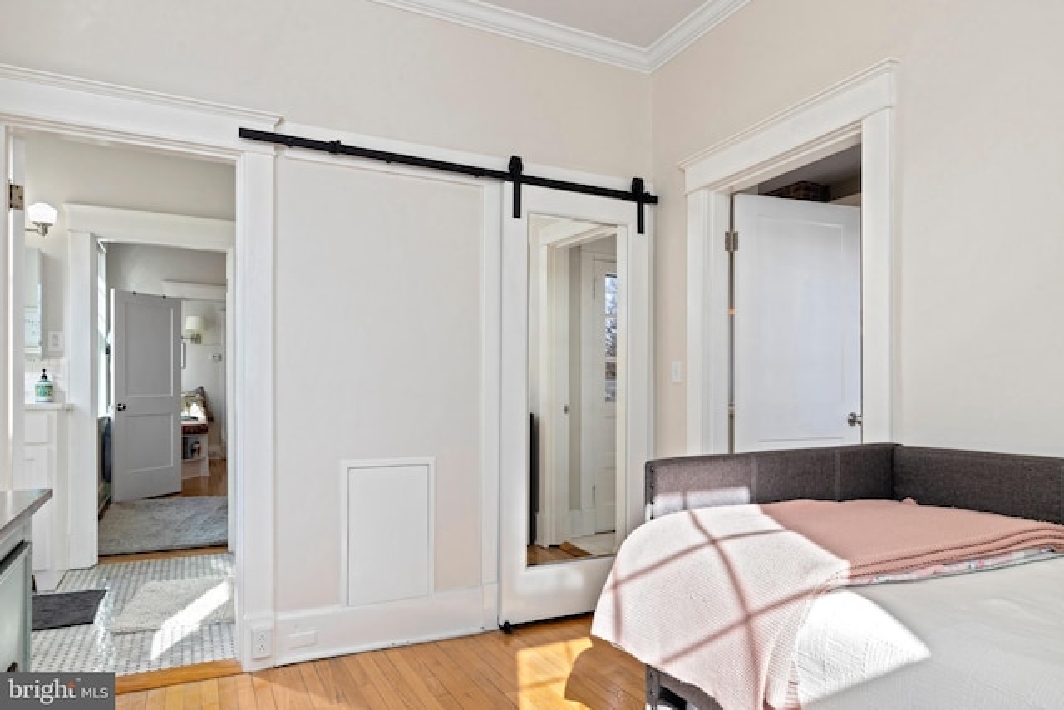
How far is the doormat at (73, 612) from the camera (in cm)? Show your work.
Opposite edges: (31, 601), (105, 596)
Real size ≈ 36.9 cm
Size in the image = sqrt((105 - 31)^2 + (601 - 596)^2) = 74 px
Focal length ≈ 660 px
Depth = focal length * real size / size in the image = 660 * 36.9 / 74 = 329.1 cm
